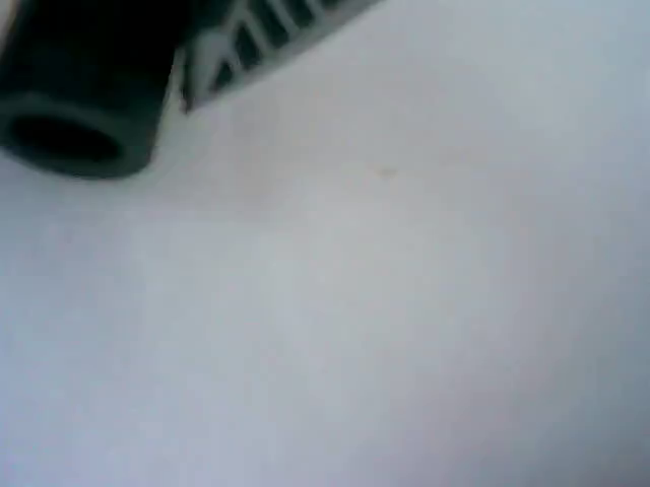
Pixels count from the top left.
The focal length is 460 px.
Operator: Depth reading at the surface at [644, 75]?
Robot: approximately 11.8cm
